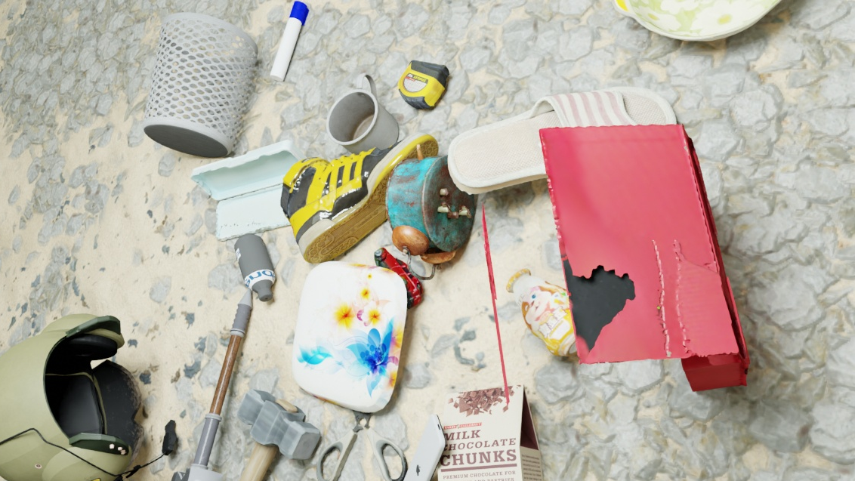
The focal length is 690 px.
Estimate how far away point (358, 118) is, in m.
0.95
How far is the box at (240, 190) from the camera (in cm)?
105.8
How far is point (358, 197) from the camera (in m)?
0.91
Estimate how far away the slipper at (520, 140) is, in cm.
79.5
